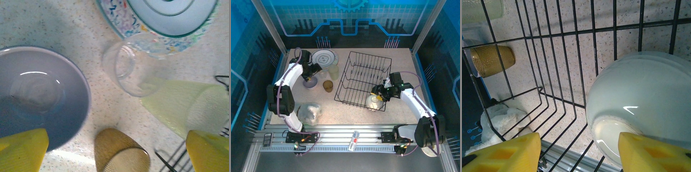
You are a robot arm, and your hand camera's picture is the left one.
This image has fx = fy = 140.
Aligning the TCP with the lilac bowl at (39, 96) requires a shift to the left.
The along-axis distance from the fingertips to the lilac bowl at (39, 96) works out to 9.8cm.
